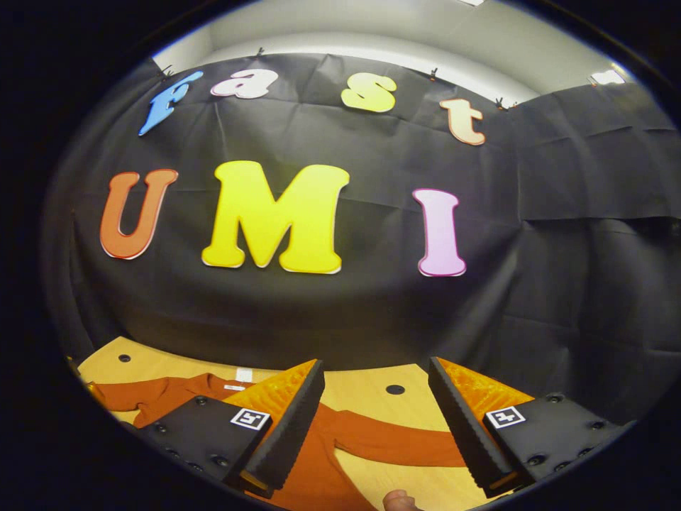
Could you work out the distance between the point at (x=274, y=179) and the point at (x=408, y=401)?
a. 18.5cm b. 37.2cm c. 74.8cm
c. 74.8cm
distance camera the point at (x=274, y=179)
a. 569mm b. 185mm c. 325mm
a. 569mm
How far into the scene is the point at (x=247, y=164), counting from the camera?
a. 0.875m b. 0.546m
b. 0.546m
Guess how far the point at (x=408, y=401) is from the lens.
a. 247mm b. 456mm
b. 456mm
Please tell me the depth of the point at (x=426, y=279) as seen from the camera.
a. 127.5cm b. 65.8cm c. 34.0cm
b. 65.8cm
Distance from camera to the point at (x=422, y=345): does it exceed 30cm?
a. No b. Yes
b. Yes
